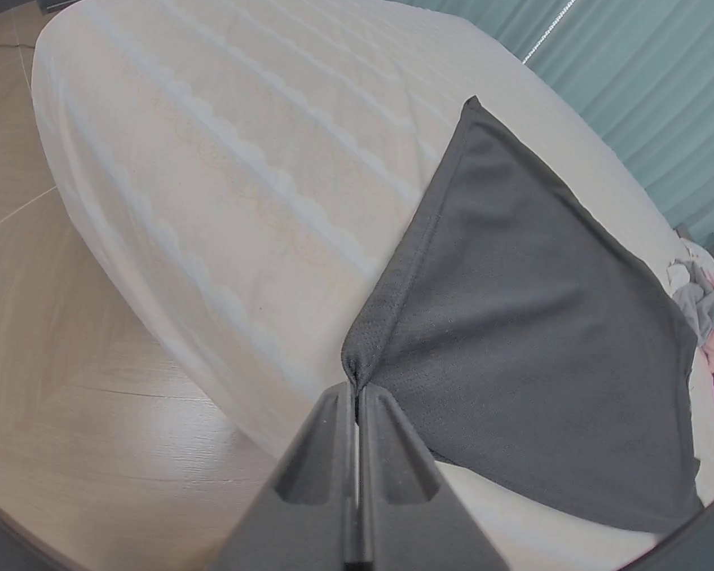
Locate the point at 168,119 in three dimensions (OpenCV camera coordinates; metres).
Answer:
(-0.130, -0.109, 0.158)

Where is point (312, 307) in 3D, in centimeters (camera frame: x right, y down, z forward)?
(-2.4, 1.2, 15.8)

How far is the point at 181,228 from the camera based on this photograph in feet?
0.498

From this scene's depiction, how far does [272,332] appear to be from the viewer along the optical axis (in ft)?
0.503

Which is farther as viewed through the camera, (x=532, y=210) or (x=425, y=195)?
(x=532, y=210)

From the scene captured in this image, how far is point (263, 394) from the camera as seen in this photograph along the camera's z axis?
18.1 centimetres

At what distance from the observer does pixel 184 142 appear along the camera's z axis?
15.8 centimetres

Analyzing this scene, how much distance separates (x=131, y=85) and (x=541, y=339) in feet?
1.182

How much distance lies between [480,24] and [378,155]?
5.397 feet

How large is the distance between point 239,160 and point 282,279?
0.272 ft

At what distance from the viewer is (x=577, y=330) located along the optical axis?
0.213m

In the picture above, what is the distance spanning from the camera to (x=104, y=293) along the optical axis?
0.442 metres

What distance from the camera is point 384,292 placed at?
0.500 feet

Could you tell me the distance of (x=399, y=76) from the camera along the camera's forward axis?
1.000 ft

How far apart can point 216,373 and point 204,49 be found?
0.285m

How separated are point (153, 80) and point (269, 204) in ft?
0.490

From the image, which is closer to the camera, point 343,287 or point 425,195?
point 343,287

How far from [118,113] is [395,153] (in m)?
0.222

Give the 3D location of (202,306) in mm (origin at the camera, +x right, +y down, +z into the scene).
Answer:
(-90, 14, 162)

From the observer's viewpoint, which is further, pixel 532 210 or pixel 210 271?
pixel 532 210

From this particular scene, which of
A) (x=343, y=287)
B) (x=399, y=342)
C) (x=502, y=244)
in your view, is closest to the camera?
(x=399, y=342)

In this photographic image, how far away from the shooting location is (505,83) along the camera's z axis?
1.772 feet

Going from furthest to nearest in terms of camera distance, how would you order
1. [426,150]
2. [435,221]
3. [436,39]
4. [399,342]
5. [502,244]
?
[436,39], [426,150], [502,244], [435,221], [399,342]
